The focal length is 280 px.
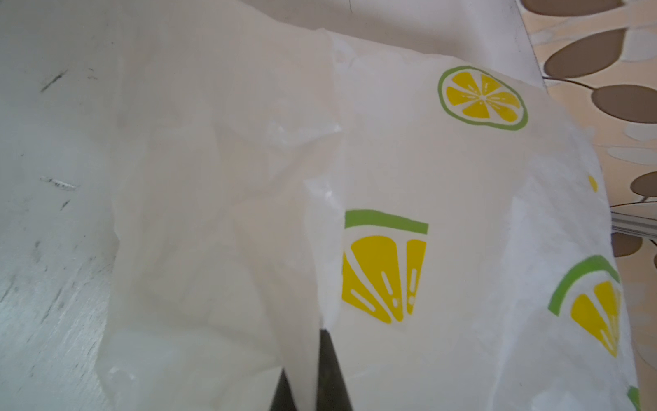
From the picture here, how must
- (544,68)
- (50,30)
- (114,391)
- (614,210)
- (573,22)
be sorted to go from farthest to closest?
(614,210) → (544,68) → (573,22) → (114,391) → (50,30)

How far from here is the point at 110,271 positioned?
148 mm

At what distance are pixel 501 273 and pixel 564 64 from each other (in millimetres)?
453

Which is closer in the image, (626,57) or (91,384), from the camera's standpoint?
(91,384)

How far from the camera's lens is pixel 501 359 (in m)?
0.147

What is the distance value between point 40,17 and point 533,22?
1.736ft

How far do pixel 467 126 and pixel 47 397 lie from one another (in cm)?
27.0

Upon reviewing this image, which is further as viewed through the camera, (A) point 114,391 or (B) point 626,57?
(B) point 626,57

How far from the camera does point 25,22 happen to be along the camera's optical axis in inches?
4.31

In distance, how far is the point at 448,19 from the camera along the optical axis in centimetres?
27.6

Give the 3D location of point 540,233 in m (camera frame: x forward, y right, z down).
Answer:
(0.157, 0.114, 0.014)

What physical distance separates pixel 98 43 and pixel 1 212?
8.7 centimetres

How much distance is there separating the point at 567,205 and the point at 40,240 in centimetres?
28.3

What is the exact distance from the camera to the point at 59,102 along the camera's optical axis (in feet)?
0.398

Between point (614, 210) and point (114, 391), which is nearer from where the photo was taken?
point (114, 391)

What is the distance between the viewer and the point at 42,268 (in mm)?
131

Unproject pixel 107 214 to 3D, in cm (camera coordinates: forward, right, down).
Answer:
(14.2, -12.0, 0.4)

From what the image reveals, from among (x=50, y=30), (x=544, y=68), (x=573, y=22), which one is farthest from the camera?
(x=544, y=68)

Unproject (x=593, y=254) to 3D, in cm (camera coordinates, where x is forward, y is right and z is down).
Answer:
(16.6, 14.9, 2.5)

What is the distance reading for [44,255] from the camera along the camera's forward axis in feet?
0.427

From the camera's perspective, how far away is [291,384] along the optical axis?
6.9cm

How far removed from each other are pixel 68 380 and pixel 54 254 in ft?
0.224

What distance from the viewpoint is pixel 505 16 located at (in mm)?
334
